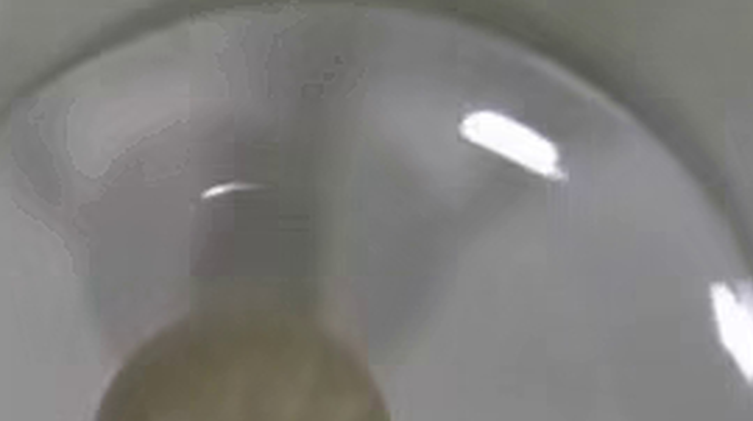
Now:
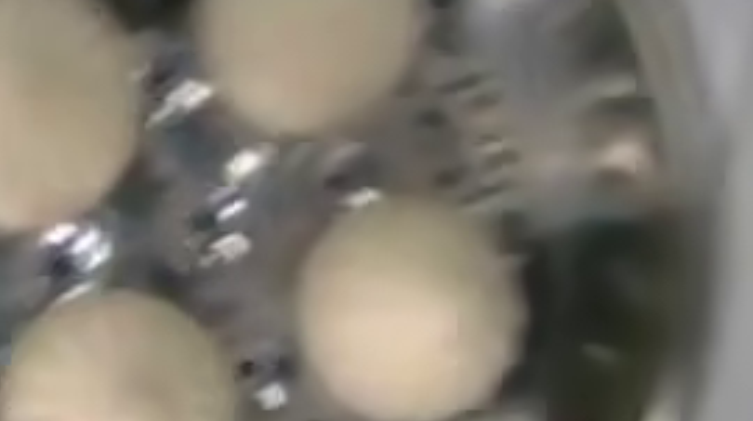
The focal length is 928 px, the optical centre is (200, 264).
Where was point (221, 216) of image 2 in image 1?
out of view
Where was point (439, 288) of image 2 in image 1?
out of view
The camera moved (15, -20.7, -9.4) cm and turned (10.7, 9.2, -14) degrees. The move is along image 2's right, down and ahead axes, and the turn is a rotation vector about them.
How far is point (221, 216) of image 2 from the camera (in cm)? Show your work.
In image 1: out of view, so can't triangulate
Depth ≈ 32.2 cm
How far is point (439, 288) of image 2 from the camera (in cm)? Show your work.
In image 1: out of view, so can't triangulate
Depth ≈ 29.8 cm
